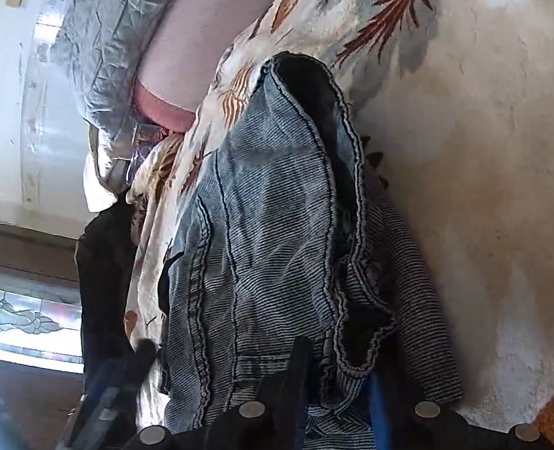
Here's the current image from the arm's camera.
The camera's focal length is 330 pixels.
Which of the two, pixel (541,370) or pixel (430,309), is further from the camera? Pixel (430,309).
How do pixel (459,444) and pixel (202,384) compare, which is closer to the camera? Pixel (459,444).
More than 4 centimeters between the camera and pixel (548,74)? Yes.
